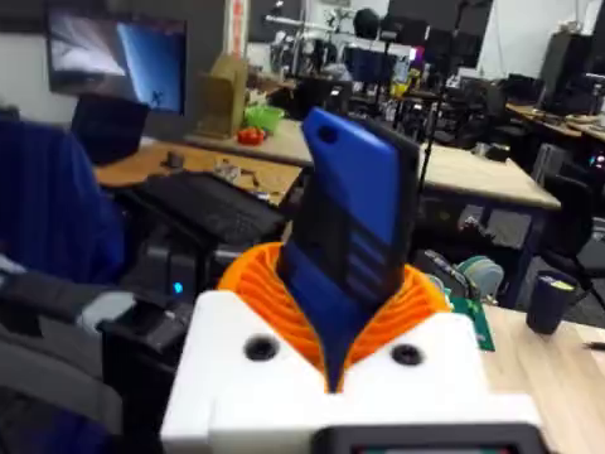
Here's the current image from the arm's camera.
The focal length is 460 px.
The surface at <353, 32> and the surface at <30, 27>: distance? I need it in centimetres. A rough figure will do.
Approximately 360 centimetres.

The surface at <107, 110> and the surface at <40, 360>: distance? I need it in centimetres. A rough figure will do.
Approximately 155 centimetres.

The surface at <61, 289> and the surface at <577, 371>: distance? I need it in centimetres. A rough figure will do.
Approximately 79 centimetres.

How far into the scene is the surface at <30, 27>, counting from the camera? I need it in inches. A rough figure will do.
Approximately 89 inches.

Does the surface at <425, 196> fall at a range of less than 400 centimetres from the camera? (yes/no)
Yes.

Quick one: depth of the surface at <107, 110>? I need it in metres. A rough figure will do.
Approximately 1.79 metres.

